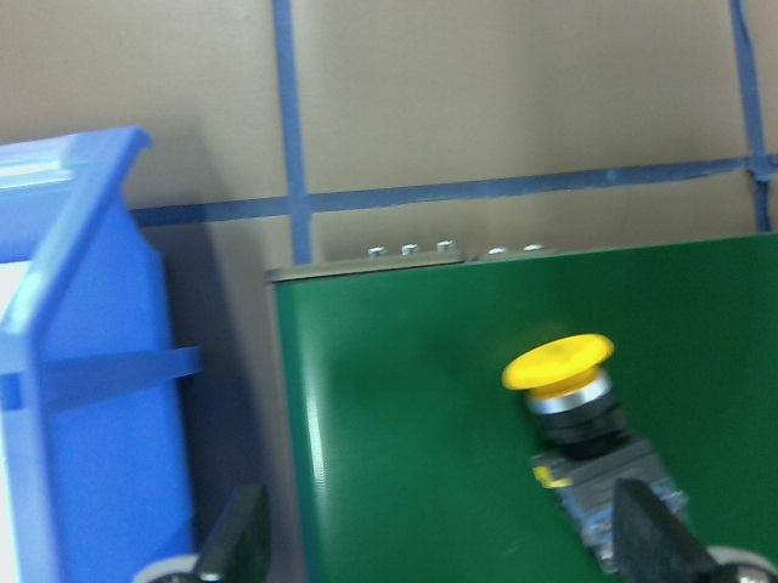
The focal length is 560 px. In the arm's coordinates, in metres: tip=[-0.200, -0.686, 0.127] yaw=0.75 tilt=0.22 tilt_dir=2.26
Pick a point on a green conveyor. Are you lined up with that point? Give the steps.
Green conveyor: pixel (415, 446)
Where the gripper would land: (424, 457)
Gap right in the picture ≈ -0.003 m
Gap up in the picture ≈ 0.004 m
Picture right, in the arm's axes = (cos(yaw), sin(yaw)) = (cos(0.75), sin(0.75)) = (0.732, 0.682)
Picture up, in the arm's axes = (-sin(yaw), cos(yaw)) = (-0.682, 0.732)
Move = gap right * picture right + gap up * picture up = -0.003 * (0.732, 0.682) + 0.004 * (-0.682, 0.732) = (-0.005, 0.001) m
Target = tip + move = (-0.200, -0.686) + (-0.005, 0.001) = (-0.205, -0.685) m
Distance to move = sqrt((-0.005)^2 + 0.001^2) = 0.005 m
Lined up (within 0.02 m)? 0.005 < 0.02, so yes
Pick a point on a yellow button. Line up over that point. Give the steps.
Yellow button: pixel (554, 369)
Where the gripper would land: (424, 457)
Gap right in the picture ≈ 0.051 m
Gap up in the picture ≈ 0.032 m
Picture right, in the arm's axes = (cos(yaw), sin(yaw)) = (cos(0.75), sin(0.75)) = (0.732, 0.682)
Picture up, in the arm's axes = (-sin(yaw), cos(yaw)) = (-0.682, 0.732)
Move = gap right * picture right + gap up * picture up = 0.051 * (0.732, 0.682) + 0.032 * (-0.682, 0.732) = (0.016, 0.058) m
Target = tip + move = (-0.200, -0.686) + (0.016, 0.058) = (-0.184, -0.628) m
Distance to move = sqrt(0.016^2 + 0.058^2) = 0.060 m
Lined up already (within 0.02 m)? 0.060 >= 0.02, so no
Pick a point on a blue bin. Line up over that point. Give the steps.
Blue bin: pixel (95, 485)
Where the gripper would land: (424, 457)
Gap right in the picture ≈ -0.110 m
Gap up in the picture ≈ 0.000 m
Picture right, in the arm's axes = (cos(yaw), sin(yaw)) = (cos(0.75), sin(0.75)) = (0.732, 0.682)
Picture up, in the arm's axes = (-sin(yaw), cos(yaw)) = (-0.682, 0.732)
Move = gap right * picture right + gap up * picture up = -0.110 * (0.732, 0.682) + 0.000 * (-0.682, 0.732) = (-0.081, -0.075) m
Target = tip + move = (-0.200, -0.686) + (-0.081, -0.075) = (-0.281, -0.761) m
Distance to move = sqrt((-0.081)^2 + (-0.075)^2) = 0.110 m
Lined up already (within 0.02 m)? 0.110 >= 0.02, so no
